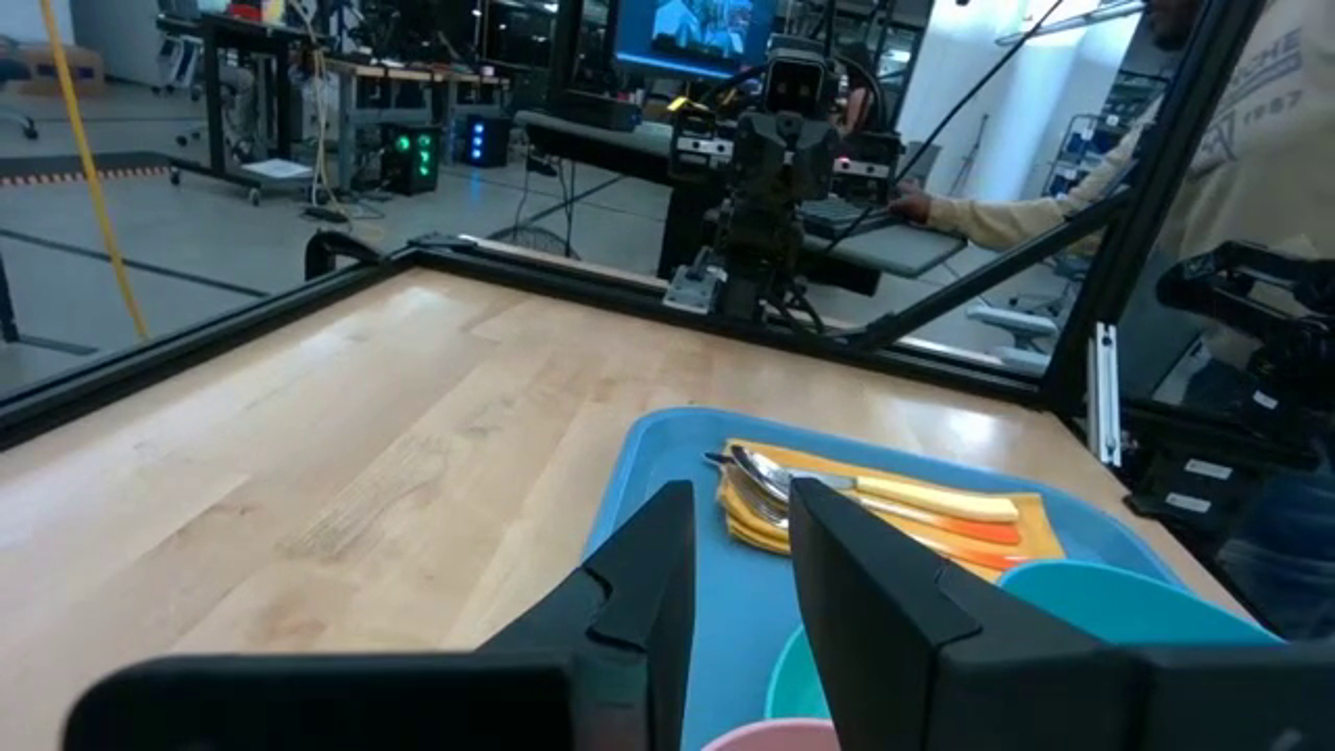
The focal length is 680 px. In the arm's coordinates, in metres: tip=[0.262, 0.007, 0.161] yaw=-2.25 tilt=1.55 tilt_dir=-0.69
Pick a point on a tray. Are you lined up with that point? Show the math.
Tray: at (747, 618)
Going straight down, the gripper lands: below the picture
Offset right in the picture ≈ 0.063 m
Offset up in the picture ≈ 0.181 m
Picture right, in the arm's axes = (cos(yaw), sin(yaw)) = (cos(-2.25), sin(-2.25)) = (-0.628, -0.778)
Picture up, in the arm's axes = (-sin(yaw), cos(yaw)) = (0.778, -0.628)
Move = offset right · picture right + offset up · picture up = 0.063 · (-0.628, -0.778) + 0.181 · (0.778, -0.628) = (0.101, -0.163) m
Goal = tip + move = (0.262, 0.007) + (0.101, -0.163) = (0.363, -0.156) m
Length of the move = √(0.101² + (-0.163)²) = 0.192 m
Lined up (within 0.02 m)? 0.192 ≥ 0.02, so no
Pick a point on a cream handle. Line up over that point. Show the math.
Cream handle: at (956, 503)
Going straight down, the gripper lands: below the picture
Offset right in the picture ≈ 0.217 m
Offset up in the picture ≈ 0.305 m
Picture right, in the arm's axes = (cos(yaw), sin(yaw)) = (cos(-2.25), sin(-2.25)) = (-0.628, -0.778)
Picture up, in the arm's axes = (-sin(yaw), cos(yaw)) = (0.778, -0.628)
Move = offset right · picture right + offset up · picture up = 0.217 · (-0.628, -0.778) + 0.305 · (0.778, -0.628) = (0.101, -0.360) m
Goal = tip + move = (0.262, 0.007) + (0.101, -0.360) = (0.363, -0.353) m
Length of the move = √(0.101² + (-0.360)²) = 0.374 m
Lined up before moving (within 0.02 m)? 0.374 ≥ 0.02, so no
